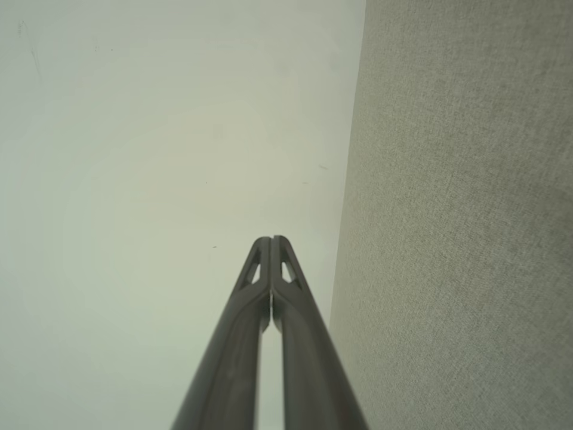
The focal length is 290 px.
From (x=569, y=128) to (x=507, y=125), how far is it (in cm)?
3.3

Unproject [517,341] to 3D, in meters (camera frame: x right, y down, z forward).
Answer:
(0.122, 0.066, 0.147)

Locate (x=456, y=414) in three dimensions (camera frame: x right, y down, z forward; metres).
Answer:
(0.117, 0.137, 0.188)

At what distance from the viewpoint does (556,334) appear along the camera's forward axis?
5.03 inches

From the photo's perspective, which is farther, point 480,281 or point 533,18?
point 480,281

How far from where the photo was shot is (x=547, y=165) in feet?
0.442

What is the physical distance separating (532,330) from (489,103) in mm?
124

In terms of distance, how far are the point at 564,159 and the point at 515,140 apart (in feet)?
0.094

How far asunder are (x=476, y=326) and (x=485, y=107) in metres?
0.130

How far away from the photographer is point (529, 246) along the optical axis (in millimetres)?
142

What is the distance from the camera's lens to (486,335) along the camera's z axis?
0.547 ft

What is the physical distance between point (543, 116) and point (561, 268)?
70 millimetres

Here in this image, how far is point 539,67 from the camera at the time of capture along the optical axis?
13.9 centimetres

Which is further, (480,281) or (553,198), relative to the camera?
(480,281)

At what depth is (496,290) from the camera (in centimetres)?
16.0

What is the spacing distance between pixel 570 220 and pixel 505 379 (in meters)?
0.093

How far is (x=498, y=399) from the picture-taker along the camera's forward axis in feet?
0.513

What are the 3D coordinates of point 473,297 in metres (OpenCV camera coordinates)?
(0.116, 0.051, 0.178)

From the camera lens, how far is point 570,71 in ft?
0.408

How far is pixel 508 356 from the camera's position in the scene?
0.152 m
